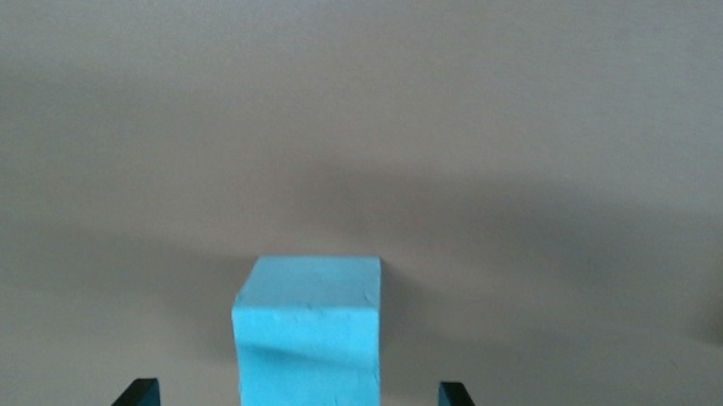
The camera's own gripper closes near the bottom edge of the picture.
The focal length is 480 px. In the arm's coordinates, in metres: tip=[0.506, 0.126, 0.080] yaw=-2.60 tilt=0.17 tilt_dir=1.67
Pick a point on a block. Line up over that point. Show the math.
Block: at (305, 314)
Spot straight below the gripper: (310, 357)
Offset right in the picture ~ -0.001 m
Offset up in the picture ~ 0.017 m
Picture right, in the arm's axes = (cos(yaw), sin(yaw)) = (cos(-2.60), sin(-2.60)) = (-0.857, -0.516)
Picture up, in the arm's axes = (-sin(yaw), cos(yaw)) = (0.516, -0.857)
Move = offset right * picture right + offset up * picture up = -0.001 * (-0.857, -0.516) + 0.017 * (0.516, -0.857) = (0.010, -0.014) m
Target = tip + move = (0.506, 0.126) + (0.010, -0.014) = (0.516, 0.112) m
Distance to move = sqrt(0.010**2 + (-0.014)**2) = 0.017 m
Already lined up (within 0.02 m)? 0.017 < 0.02, so yes
